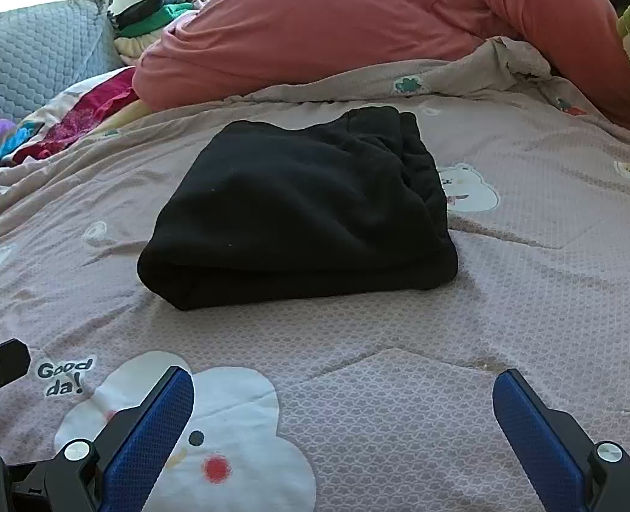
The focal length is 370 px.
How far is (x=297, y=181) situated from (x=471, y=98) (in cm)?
41.3

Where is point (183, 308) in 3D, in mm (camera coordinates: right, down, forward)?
(-87, 34, 235)

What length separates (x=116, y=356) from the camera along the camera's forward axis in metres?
0.206

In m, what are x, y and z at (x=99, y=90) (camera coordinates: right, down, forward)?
(-0.670, -0.510, 0.926)

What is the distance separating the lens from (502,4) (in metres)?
0.433

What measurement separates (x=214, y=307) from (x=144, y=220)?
0.615 feet

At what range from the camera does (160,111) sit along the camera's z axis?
0.641 meters

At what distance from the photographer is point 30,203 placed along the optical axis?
0.463m

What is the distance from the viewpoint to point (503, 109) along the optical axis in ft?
1.453

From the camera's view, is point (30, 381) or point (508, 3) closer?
point (30, 381)

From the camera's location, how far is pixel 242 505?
0.126 m

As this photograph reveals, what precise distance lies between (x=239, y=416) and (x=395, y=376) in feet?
0.245

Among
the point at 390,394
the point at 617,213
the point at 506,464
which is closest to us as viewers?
the point at 506,464

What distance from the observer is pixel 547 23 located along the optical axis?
15.08 inches

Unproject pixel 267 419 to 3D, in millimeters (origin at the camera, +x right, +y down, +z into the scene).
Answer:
(-22, 73, 155)

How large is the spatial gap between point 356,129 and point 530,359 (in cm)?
23.9

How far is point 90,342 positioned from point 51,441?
0.255 feet

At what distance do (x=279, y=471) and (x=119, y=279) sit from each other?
0.726 feet

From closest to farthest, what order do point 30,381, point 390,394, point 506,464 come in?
point 506,464 < point 390,394 < point 30,381

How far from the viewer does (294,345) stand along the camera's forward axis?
19.3 centimetres

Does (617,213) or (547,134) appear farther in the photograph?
(547,134)

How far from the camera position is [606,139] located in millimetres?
325

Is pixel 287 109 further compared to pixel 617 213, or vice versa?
pixel 287 109
